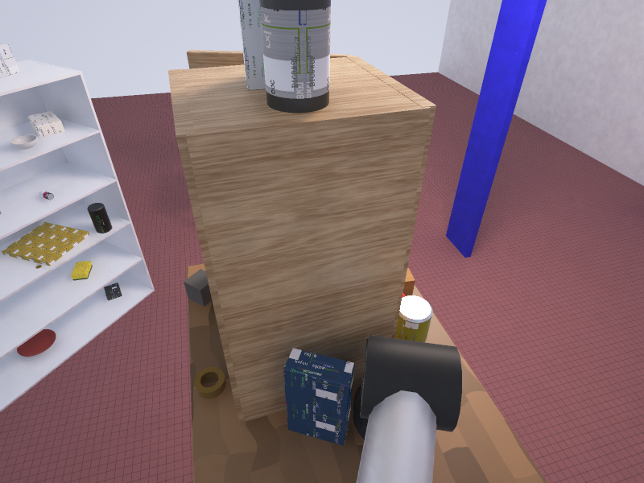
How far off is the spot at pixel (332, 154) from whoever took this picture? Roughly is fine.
44cm
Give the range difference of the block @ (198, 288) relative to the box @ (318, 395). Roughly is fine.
28cm
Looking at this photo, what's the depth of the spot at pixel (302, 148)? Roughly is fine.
42cm
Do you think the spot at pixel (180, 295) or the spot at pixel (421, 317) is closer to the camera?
the spot at pixel (421, 317)
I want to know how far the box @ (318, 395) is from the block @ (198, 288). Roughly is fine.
40cm
